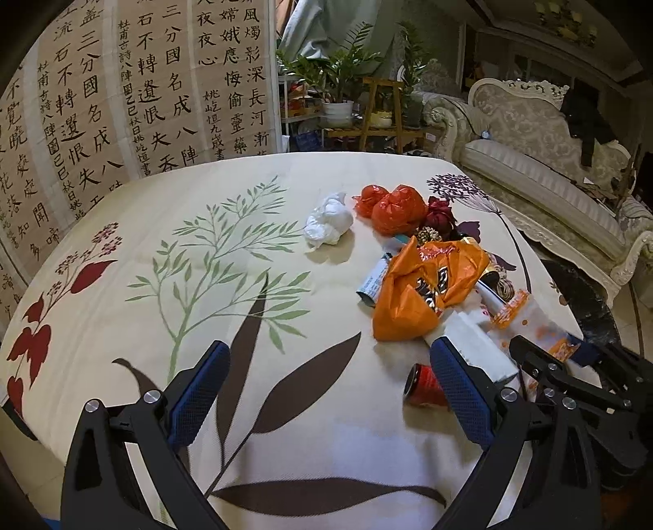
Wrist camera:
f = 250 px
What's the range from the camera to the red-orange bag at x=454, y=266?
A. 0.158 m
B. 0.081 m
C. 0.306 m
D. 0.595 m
A.
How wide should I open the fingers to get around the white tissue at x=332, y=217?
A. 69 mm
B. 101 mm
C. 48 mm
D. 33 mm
C.
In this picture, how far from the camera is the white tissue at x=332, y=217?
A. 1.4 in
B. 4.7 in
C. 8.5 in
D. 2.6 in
C.
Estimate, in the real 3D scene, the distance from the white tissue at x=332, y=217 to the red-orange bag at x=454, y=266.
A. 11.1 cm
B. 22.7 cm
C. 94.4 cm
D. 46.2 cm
A.
